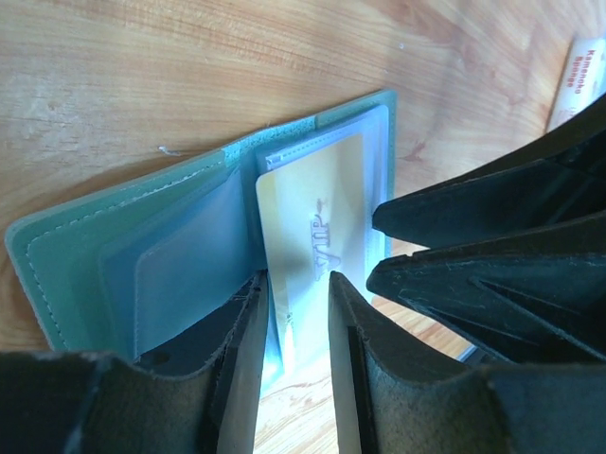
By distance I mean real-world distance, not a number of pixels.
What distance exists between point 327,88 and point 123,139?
82mm

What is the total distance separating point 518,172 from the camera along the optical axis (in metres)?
0.153

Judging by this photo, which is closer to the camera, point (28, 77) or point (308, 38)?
point (28, 77)

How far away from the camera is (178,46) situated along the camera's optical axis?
107mm

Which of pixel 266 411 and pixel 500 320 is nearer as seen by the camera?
pixel 500 320

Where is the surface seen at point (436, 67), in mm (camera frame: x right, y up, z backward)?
(71, 85, -218)

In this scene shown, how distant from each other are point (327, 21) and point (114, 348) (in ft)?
0.418

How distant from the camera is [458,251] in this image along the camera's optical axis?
0.451 feet

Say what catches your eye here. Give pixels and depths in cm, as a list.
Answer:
- golden credit card (312, 213): 14.9 cm

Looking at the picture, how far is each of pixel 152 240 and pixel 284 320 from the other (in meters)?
0.063

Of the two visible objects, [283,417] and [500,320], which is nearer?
[500,320]

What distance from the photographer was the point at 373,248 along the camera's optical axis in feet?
0.627

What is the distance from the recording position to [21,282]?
89mm

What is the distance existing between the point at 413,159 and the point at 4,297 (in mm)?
194

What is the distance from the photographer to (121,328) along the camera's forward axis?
109mm

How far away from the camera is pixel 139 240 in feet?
0.355

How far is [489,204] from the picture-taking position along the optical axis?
164 mm

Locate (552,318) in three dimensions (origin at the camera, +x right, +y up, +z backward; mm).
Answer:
(83, -31, -136)
